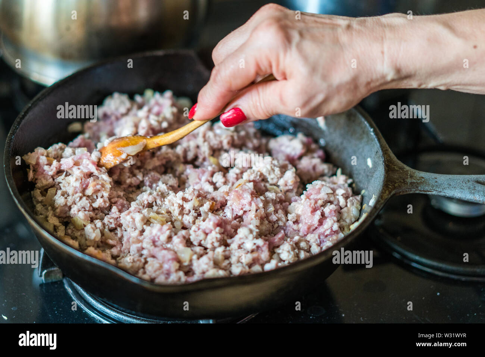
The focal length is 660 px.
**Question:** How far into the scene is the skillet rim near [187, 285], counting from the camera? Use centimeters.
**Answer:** 39.7cm

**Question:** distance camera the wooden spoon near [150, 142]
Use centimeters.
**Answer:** 50.9cm

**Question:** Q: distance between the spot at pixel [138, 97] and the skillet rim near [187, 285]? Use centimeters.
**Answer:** 23.5cm

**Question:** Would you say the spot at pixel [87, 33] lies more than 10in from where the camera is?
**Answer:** Yes

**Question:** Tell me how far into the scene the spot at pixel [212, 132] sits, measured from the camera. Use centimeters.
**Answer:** 55.2cm

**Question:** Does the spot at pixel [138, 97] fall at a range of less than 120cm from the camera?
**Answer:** Yes

